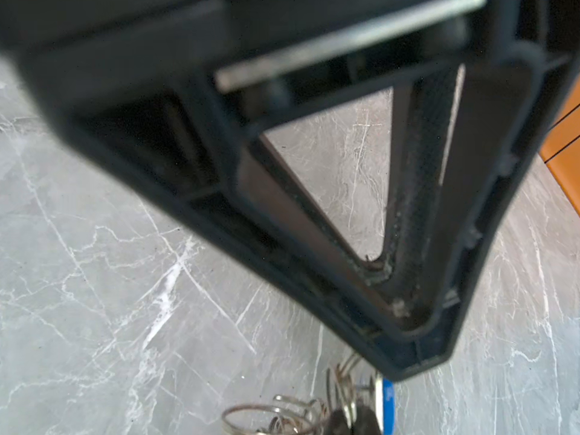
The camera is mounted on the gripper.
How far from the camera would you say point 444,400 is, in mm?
296
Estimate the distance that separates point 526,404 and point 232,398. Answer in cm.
24.8
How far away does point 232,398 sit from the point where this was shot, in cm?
24.7
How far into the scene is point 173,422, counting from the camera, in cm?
23.1
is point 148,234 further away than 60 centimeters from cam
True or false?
false
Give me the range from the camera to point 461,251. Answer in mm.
74
